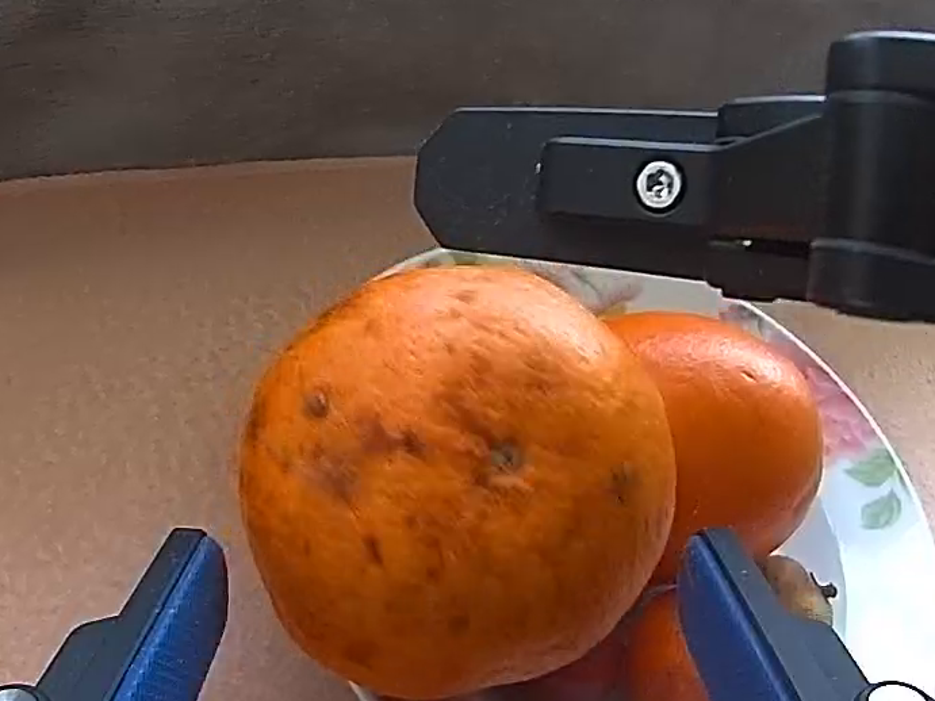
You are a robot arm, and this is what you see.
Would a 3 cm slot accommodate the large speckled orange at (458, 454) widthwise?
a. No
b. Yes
a.
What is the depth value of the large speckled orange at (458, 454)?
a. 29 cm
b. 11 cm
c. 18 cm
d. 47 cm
b.
